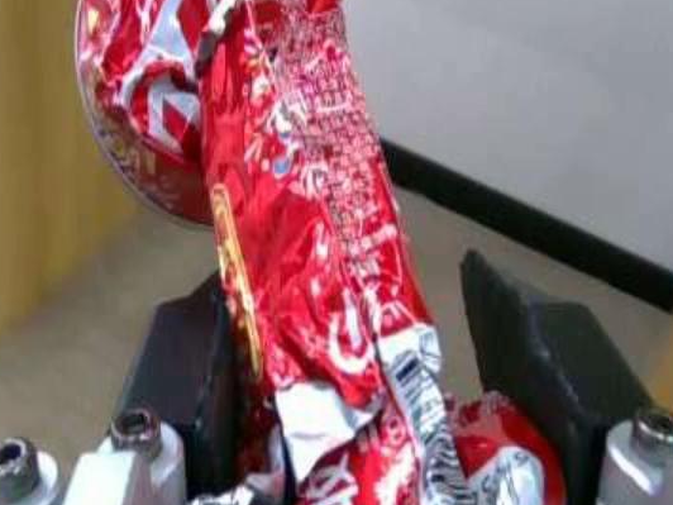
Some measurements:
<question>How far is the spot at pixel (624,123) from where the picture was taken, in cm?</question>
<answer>Roughly 97.2 centimeters.</answer>
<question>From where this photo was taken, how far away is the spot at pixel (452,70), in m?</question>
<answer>Roughly 1.026 meters.</answer>
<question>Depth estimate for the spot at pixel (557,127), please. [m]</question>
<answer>Roughly 1.004 meters.</answer>
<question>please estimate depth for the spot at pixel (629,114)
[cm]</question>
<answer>Roughly 96.6 centimeters.</answer>
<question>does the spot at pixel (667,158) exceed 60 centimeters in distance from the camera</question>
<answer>Yes.</answer>
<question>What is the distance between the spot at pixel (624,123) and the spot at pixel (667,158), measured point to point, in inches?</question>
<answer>Roughly 3.0 inches.</answer>
